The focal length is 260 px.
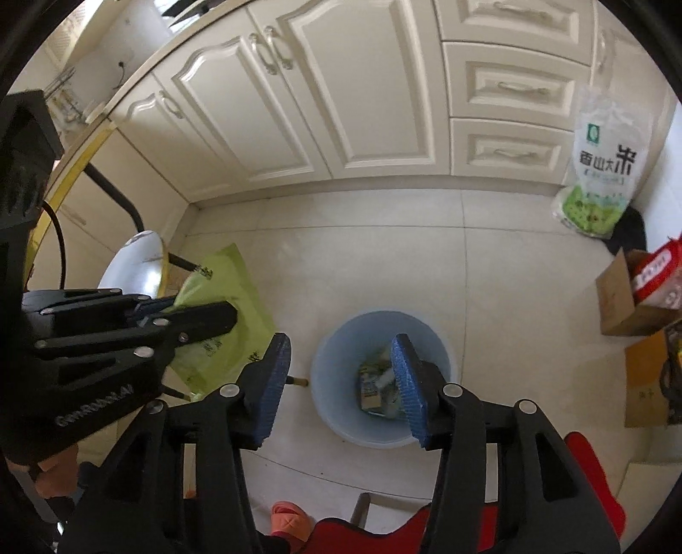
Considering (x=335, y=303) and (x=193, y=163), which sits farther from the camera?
(x=193, y=163)

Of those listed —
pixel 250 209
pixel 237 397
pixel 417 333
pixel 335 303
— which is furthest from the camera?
pixel 250 209

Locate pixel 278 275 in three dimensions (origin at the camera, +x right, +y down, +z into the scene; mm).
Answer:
(-205, 2, 886)

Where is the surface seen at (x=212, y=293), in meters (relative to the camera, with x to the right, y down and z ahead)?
(-0.071, 0.010, 0.137)

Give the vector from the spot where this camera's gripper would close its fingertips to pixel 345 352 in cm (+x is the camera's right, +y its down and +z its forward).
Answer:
(1.5, 12.5, 40.6)

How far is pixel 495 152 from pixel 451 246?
1.080ft

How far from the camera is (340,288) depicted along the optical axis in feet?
2.609

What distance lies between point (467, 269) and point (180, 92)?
105.9 centimetres

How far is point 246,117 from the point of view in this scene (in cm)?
69.3

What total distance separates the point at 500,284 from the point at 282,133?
80.2cm

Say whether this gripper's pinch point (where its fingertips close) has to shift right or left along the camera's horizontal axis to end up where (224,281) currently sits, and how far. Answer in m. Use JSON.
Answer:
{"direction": "left", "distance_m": 0.067}

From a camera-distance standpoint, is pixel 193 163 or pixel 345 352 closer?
pixel 345 352

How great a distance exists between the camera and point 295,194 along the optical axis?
104.3cm

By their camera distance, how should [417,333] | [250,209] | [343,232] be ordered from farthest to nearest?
1. [250,209]
2. [343,232]
3. [417,333]

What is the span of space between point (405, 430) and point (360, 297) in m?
0.413

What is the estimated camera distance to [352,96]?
0.587 m

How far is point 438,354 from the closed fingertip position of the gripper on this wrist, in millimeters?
376

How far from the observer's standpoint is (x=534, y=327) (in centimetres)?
56.4

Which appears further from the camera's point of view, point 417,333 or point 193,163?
point 193,163

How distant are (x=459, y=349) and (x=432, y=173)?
55.0 centimetres

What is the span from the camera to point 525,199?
737 mm

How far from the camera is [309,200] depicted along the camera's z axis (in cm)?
101.4

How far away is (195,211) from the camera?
1237 millimetres

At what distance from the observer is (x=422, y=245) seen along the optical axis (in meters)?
0.779

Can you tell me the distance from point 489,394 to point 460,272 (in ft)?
1.149

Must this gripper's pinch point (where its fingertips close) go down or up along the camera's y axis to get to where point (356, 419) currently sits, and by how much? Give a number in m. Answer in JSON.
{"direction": "down", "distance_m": 0.259}

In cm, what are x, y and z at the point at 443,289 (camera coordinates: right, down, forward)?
(29.5, 4.1, 69.8)
